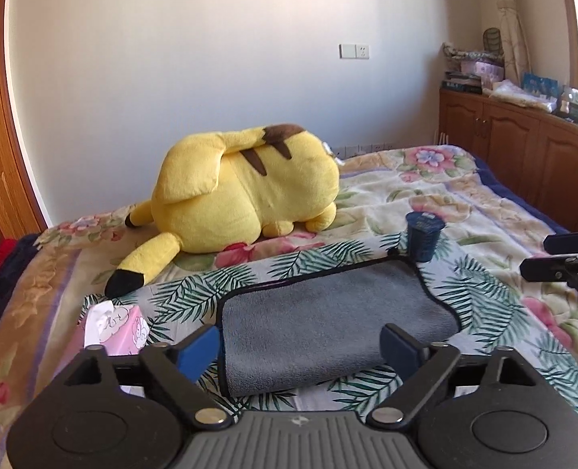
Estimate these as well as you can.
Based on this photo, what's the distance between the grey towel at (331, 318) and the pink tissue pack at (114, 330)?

27.2 cm

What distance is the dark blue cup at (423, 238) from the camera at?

43.4 cm

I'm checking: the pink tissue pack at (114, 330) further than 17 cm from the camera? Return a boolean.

true

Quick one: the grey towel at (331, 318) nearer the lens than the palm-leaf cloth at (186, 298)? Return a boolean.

true

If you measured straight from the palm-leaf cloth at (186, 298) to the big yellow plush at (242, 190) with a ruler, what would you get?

22.7 cm

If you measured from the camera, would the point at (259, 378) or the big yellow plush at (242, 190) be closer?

the point at (259, 378)

